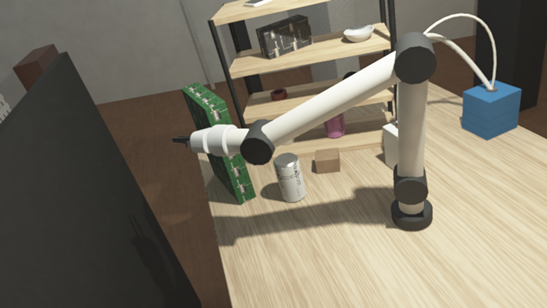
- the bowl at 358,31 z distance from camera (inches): 41
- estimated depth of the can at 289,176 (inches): 38
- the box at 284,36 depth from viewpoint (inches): 41
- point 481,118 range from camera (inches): 40
